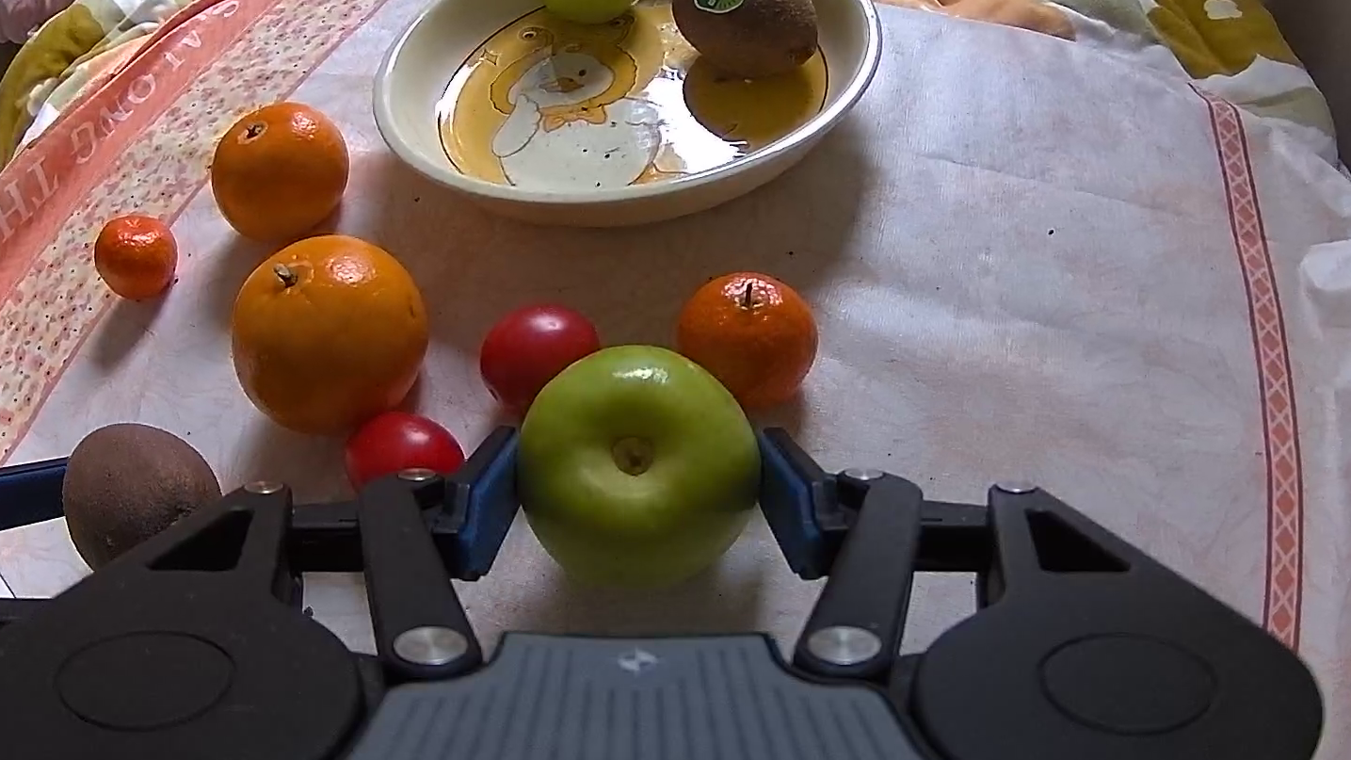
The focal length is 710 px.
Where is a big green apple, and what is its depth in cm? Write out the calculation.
Location: (636, 455)
Endpoints: (518, 465), (760, 465)
Size in pixels = 760 - 518 = 242 px
Physical size ≈ 4.4 cm
Distance from the camera = focal length × physical size / size in pixels = 710 × 4.4 / 242 = 12.9 cm
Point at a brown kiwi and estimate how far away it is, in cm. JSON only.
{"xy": [130, 480], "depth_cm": 14.4}
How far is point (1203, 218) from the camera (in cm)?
20.4
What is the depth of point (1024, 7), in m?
0.56
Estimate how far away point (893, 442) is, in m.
0.18
